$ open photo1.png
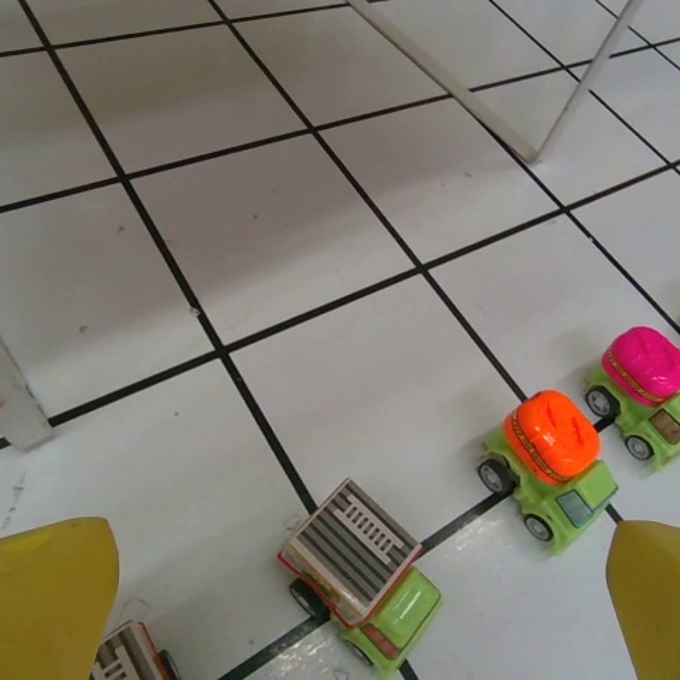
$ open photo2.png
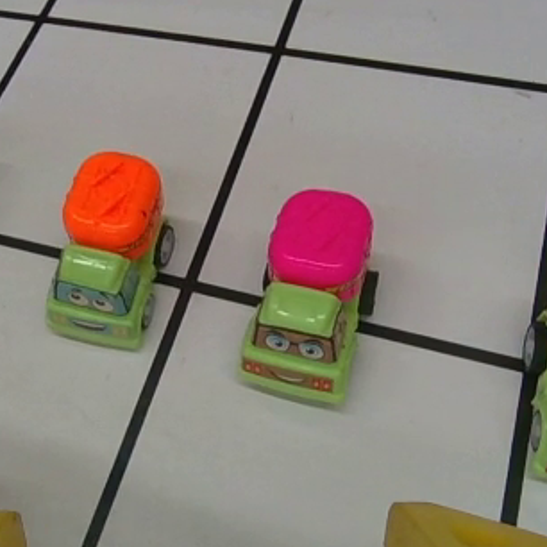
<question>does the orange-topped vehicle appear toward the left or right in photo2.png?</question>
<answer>left</answer>
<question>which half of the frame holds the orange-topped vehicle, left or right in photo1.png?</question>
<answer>right</answer>
